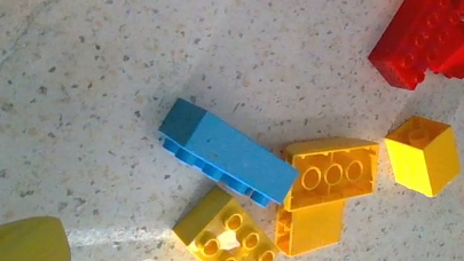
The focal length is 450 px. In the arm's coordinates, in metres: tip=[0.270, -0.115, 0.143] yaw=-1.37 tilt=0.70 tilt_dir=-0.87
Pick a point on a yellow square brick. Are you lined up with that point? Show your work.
Yellow square brick: pixel (226, 239)
Spot straight below the gripper: (113, 118)
Offset right in the image ≈ 0.045 m
Offset up in the image ≈ -0.064 m
Image right, in the arm's axes = (cos(yaw), sin(yaw)) = (cos(-1.37), sin(-1.37)) = (0.199, -0.980)
Image up, in the arm's axes = (-sin(yaw), cos(yaw)) = (0.980, 0.199)
Move = offset right × image right + offset up × image up = 0.045 × (0.199, -0.980) + (-0.064) × (0.980, 0.199) = (-0.054, -0.057) m
Goal = tip + move = (0.270, -0.115) + (-0.054, -0.057) = (0.216, -0.172) m
Length of the move = √((-0.054)² + (-0.057)²) = 0.079 m
Lined up (within 0.02 m)? 0.079 ≥ 0.02, so no
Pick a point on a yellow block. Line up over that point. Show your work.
Yellow block: pixel (424, 156)
Spot straight below the gripper: (113, 118)
Offset right in the image ≈ 0.179 m
Offset up in the image ≈ -0.044 m
Image right, in the arm's axes = (cos(yaw), sin(yaw)) = (cos(-1.37), sin(-1.37)) = (0.199, -0.980)
Image up, in the arm's axes = (-sin(yaw), cos(yaw)) = (0.980, 0.199)
Move = offset right × image right + offset up × image up = 0.179 × (0.199, -0.980) + (-0.044) × (0.980, 0.199) = (-0.007, -0.184) m
Goal = tip + move = (0.270, -0.115) + (-0.007, -0.184) = (0.263, -0.299) m
Length of the move = √((-0.007)² + (-0.184)²) = 0.184 m
Lined up already (within 0.02 m)? 0.184 ≥ 0.02, so no
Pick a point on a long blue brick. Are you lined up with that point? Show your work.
Long blue brick: pixel (226, 151)
Spot straight below the gripper: (113, 118)
Offset right in the image ≈ 0.040 m
Offset up in the image ≈ -0.014 m
Image right, in the arm's axes = (cos(yaw), sin(yaw)) = (cos(-1.37), sin(-1.37)) = (0.199, -0.980)
Image up, in the arm's axes = (-sin(yaw), cos(yaw)) = (0.980, 0.199)
Move = offset right × image right + offset up × image up = 0.040 × (0.199, -0.980) + (-0.014) × (0.980, 0.199) = (-0.006, -0.042) m
Goal = tip + move = (0.270, -0.115) + (-0.006, -0.042) = (0.264, -0.157) m
Length of the move = √((-0.006)² + (-0.042)²) = 0.042 m
Lined up (within 0.02 m)? 0.042 ≥ 0.02, so no
